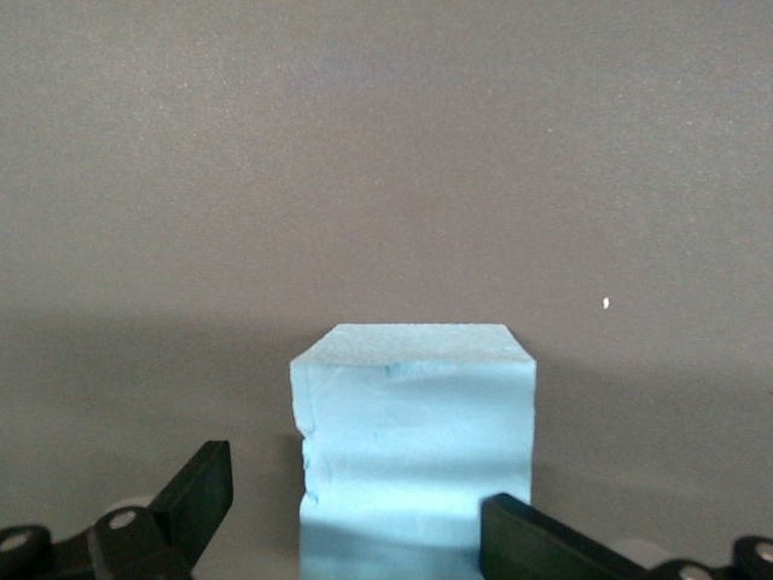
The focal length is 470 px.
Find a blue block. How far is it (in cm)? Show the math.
Position in the image: (413, 447)
Edges: (302, 451), (532, 451)
Apparent span = 532 - 302 = 230 px
Physical span ≈ 5.9 cm
Depth = focal length * physical span / apparent span = 470 * 5.9 / 230 = 12.1 cm
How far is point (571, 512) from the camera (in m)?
0.169
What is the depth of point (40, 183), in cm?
17.0
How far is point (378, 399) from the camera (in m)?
0.117
